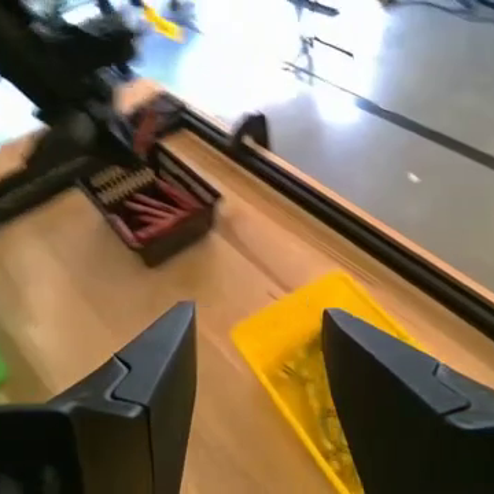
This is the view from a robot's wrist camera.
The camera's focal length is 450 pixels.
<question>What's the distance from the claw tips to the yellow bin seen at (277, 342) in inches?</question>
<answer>The yellow bin seen at (277, 342) lies roughly 11.2 inches from the fingertips.</answer>
